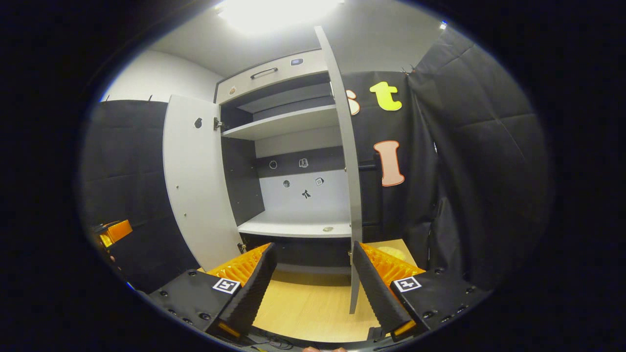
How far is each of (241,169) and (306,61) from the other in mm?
577

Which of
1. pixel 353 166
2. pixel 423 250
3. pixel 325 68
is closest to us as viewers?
pixel 353 166

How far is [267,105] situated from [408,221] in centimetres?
112.5

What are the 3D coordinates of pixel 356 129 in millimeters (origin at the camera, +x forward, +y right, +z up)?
(896, 254, 351)

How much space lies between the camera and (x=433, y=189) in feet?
2.501

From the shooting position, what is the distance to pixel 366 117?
882mm

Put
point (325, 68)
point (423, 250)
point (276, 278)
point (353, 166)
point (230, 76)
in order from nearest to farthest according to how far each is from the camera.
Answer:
point (353, 166) → point (325, 68) → point (230, 76) → point (276, 278) → point (423, 250)

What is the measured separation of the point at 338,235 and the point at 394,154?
2.247 feet

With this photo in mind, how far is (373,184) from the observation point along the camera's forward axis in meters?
0.899

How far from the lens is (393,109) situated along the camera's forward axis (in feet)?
2.763

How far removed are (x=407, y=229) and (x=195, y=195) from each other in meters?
1.180

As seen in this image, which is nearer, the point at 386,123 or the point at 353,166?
the point at 353,166

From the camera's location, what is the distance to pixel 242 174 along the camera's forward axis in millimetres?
662

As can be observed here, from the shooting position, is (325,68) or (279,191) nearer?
(325,68)

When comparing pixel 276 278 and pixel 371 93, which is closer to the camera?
pixel 276 278

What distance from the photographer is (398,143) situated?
2.806 ft

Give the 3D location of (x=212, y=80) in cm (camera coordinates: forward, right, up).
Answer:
(145.4, -150.0, 165.0)

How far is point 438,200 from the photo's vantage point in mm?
739

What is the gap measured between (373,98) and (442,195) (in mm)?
839

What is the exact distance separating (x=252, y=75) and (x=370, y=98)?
76.3 cm

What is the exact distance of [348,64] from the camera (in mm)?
904

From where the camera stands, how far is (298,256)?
728 millimetres

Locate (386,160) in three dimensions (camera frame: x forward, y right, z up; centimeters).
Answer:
(87.9, 43.4, 13.4)
